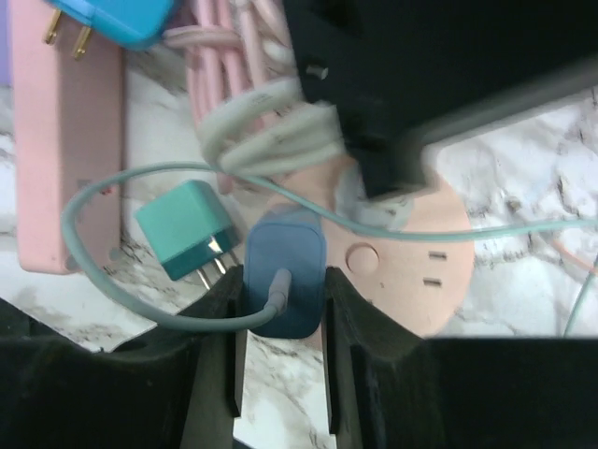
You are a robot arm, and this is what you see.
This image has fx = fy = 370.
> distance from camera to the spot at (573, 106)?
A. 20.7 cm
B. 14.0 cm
A.
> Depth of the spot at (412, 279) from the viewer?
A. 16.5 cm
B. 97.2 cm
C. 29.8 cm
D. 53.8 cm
A.
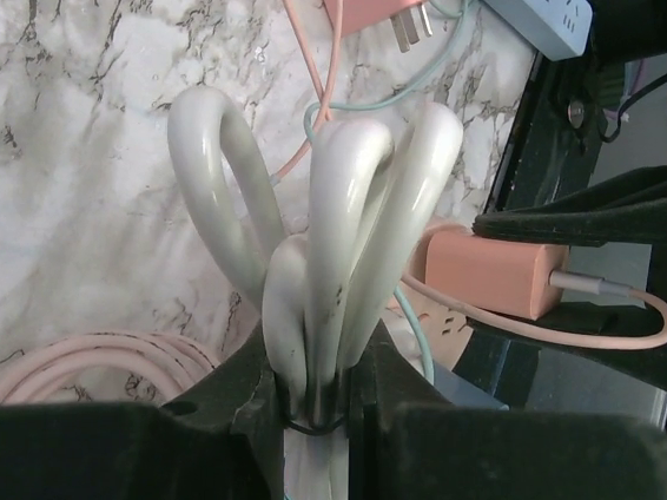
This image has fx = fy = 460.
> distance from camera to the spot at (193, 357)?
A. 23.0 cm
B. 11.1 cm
A.
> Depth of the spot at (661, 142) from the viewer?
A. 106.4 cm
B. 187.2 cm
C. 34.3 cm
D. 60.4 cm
D.
